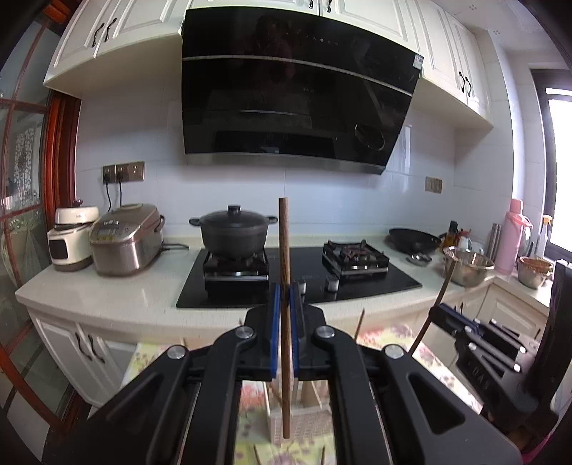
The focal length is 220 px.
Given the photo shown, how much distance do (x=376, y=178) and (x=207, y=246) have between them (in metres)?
0.911

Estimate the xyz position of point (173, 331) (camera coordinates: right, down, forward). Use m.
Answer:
(-0.268, 0.232, 0.448)

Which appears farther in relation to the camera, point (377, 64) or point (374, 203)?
point (374, 203)

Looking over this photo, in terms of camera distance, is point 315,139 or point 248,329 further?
point 315,139

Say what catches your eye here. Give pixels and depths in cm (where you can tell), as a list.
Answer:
- black gas hob (375, 283): 70.1 cm
- range hood (293, 89): 66.0 cm
- brown wooden chopstick (284, 250)
- wok (415, 240): 99.1 cm
- rice cooker (125, 243): 57.9 cm
- pale utensil holder (305, 424): 24.5 cm

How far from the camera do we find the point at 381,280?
0.720m

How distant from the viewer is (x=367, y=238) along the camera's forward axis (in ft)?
3.788

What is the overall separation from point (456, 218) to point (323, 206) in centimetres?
103.7

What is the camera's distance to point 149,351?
445mm

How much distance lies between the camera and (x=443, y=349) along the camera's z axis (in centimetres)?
79.0

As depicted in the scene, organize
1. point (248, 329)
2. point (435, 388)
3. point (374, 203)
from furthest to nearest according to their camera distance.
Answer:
point (374, 203) > point (248, 329) > point (435, 388)

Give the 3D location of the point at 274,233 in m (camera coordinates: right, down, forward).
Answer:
(-0.050, -0.008, 1.066)

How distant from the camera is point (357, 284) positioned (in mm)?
694

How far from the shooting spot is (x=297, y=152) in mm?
856

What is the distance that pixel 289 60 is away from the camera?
575mm

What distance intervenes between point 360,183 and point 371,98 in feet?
1.532

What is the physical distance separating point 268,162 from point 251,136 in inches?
5.53

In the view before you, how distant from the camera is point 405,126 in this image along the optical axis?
103.1cm
